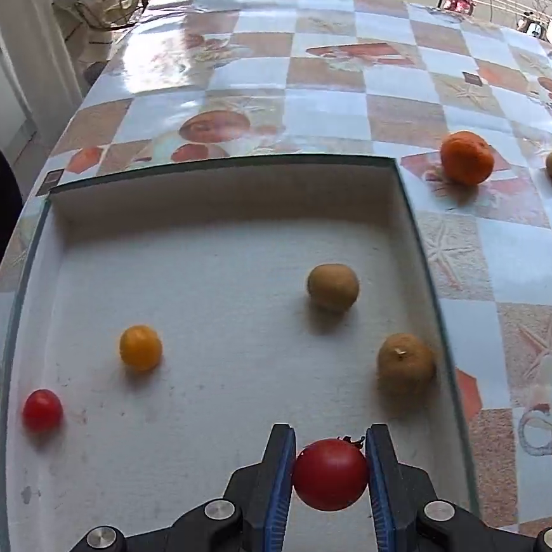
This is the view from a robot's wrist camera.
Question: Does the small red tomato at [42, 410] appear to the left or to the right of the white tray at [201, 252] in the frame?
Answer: left

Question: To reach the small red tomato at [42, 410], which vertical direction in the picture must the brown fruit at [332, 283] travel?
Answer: down

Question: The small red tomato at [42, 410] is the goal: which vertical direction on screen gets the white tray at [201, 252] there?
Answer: down

